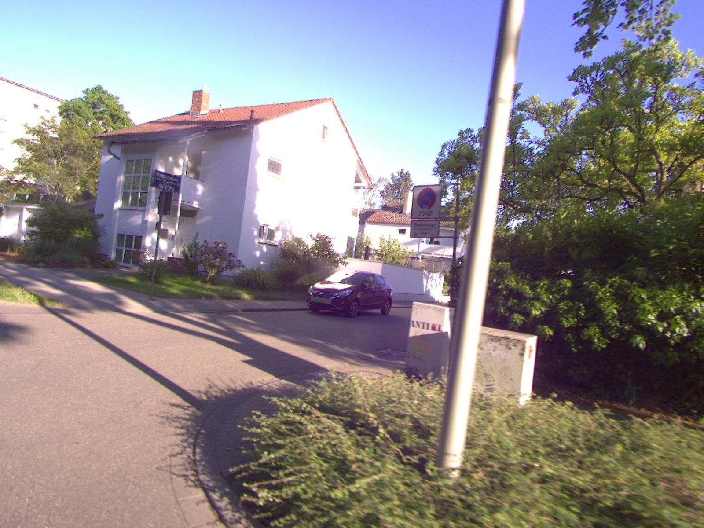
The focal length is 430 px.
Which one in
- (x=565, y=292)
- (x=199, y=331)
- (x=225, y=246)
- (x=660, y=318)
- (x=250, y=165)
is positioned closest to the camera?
(x=660, y=318)

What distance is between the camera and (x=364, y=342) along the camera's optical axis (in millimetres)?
9783

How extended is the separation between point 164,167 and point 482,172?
19898mm

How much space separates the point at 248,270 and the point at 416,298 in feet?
41.4

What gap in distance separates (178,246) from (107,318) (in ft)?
39.7

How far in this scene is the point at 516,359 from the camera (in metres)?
3.66

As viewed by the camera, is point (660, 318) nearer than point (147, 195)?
Yes

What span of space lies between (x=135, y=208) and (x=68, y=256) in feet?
11.5

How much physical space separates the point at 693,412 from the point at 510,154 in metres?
5.22

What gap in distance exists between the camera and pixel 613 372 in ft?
19.3

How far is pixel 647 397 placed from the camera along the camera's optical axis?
5.64 m

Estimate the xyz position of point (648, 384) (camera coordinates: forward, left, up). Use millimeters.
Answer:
(5606, -4004, -1572)

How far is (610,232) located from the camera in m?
6.77

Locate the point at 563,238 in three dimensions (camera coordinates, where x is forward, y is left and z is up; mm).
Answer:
(6609, -3300, 380)

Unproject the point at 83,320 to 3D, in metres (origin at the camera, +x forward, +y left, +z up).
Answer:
(8.31, 4.94, -1.01)

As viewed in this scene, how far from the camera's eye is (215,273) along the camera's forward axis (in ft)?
51.5

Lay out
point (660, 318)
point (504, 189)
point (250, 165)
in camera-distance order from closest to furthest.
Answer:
point (504, 189) → point (660, 318) → point (250, 165)

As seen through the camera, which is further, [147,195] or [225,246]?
[147,195]

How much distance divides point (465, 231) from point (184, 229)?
15.3 metres

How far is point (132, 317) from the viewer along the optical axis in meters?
9.34

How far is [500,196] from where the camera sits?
2.34m

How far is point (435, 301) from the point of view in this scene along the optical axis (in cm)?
2923

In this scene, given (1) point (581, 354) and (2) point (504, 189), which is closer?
(2) point (504, 189)
